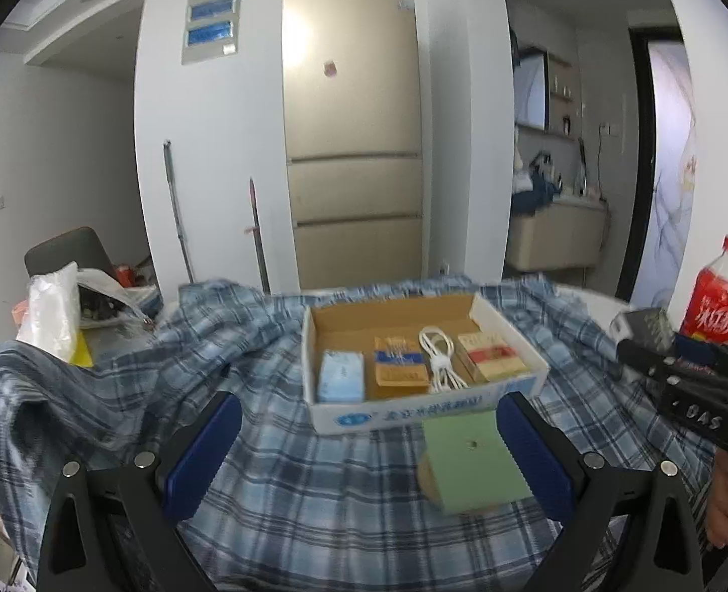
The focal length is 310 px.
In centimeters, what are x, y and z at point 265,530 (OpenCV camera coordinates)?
(-7.4, 17.2, 17.0)

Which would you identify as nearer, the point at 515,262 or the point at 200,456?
the point at 200,456

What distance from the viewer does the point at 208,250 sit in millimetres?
1610

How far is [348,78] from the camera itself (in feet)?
3.09

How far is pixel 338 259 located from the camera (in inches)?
49.04

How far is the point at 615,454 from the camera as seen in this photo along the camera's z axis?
193 mm

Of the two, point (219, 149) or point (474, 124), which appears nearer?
point (474, 124)

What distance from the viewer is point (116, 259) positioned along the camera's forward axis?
2508mm

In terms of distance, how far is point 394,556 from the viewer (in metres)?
0.15

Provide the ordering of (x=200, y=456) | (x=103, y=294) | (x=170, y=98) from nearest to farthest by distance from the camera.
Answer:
(x=200, y=456)
(x=103, y=294)
(x=170, y=98)

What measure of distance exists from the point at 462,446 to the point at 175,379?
30.0 cm

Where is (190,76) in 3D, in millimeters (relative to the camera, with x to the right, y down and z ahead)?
(-948, -1201, 1162)

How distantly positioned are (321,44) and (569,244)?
1605mm

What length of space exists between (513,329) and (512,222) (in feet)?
4.42

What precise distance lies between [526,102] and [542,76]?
0.24 m

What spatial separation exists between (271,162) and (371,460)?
1584mm

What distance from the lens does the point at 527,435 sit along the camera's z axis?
0.08 m

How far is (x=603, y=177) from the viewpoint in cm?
153.8

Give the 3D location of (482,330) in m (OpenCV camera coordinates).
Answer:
(0.166, 0.047, 0.408)

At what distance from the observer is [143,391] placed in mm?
267

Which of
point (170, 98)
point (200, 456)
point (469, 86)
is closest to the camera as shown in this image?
point (200, 456)

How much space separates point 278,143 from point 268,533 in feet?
5.41

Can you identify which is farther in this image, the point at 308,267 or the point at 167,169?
the point at 167,169
